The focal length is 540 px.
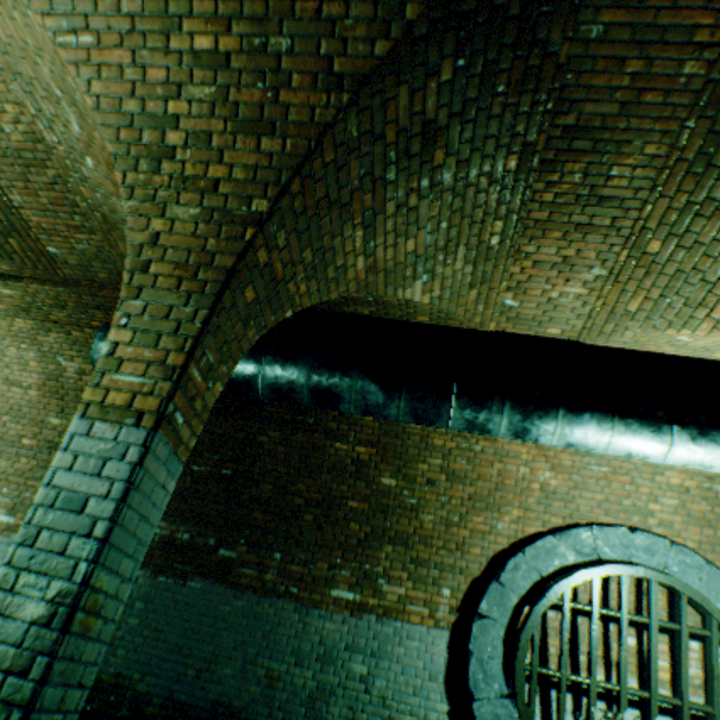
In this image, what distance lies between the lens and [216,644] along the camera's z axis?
6705 millimetres

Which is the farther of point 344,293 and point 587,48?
point 344,293

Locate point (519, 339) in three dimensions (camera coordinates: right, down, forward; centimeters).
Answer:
(165, -22, 571)

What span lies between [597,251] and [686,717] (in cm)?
497

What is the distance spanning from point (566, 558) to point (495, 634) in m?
1.24

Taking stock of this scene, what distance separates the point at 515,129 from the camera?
12.2ft

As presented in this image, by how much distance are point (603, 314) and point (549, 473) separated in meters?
2.59

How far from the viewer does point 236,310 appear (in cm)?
329

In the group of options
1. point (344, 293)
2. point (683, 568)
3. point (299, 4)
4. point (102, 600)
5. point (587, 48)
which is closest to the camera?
point (102, 600)

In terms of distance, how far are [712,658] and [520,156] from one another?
5691 mm

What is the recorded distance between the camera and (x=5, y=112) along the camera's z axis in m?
4.42

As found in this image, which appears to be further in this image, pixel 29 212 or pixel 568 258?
pixel 29 212

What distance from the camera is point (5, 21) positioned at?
3.60 meters

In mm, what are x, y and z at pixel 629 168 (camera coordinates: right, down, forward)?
(1891, -1356, 3862)

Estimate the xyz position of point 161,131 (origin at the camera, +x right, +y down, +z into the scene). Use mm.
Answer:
(-1237, -1429, 3273)

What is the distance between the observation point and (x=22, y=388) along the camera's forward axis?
8.00m

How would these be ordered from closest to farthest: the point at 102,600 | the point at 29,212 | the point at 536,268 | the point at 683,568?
the point at 102,600 → the point at 536,268 → the point at 29,212 → the point at 683,568

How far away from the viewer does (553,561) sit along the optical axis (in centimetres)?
671

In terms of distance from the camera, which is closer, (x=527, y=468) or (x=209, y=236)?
(x=209, y=236)

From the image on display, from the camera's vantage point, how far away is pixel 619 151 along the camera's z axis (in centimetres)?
377

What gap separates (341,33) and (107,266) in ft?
13.7

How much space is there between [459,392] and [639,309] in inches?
69.1

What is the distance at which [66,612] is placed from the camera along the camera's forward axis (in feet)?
7.50
